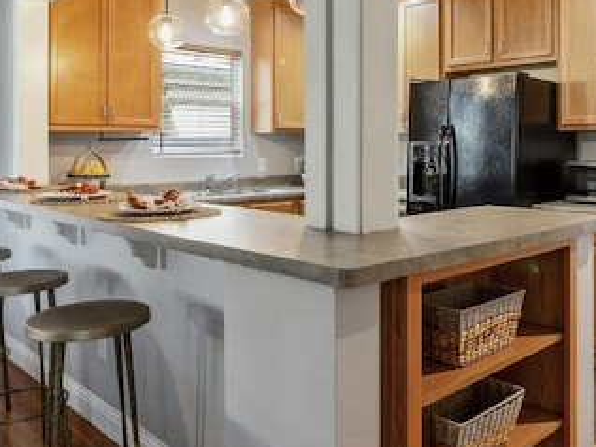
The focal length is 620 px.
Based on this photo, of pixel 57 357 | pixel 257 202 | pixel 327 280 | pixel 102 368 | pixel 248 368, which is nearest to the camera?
pixel 327 280

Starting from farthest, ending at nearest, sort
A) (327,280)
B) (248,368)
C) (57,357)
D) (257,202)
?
1. (257,202)
2. (57,357)
3. (248,368)
4. (327,280)

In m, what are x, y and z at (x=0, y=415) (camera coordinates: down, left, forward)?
(0.87, 1.35, 3.18)

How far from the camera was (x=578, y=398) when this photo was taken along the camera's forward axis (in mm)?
1877

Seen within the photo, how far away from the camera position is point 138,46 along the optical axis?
4262 mm

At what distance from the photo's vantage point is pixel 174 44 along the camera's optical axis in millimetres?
3487

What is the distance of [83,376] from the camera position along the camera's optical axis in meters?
3.04

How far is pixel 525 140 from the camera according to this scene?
11.7ft

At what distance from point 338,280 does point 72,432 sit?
6.95 feet

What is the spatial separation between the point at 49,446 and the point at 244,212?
3.10ft

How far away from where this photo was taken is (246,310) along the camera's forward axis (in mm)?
1568

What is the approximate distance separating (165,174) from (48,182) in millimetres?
1020

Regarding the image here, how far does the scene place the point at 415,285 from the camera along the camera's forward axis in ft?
4.57

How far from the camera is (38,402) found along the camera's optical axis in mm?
3301

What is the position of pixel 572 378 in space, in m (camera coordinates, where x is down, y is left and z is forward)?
(0.46, -0.83, 1.83)

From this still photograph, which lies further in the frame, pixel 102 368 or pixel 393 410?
pixel 102 368

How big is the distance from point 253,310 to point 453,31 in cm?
340

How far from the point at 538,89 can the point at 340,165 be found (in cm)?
248

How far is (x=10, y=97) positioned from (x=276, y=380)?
124 inches

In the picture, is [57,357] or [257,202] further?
[257,202]

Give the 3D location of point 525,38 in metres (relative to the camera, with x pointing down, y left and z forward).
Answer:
(-1.22, -1.51, 3.85)

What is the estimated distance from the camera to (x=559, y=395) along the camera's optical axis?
6.11 ft
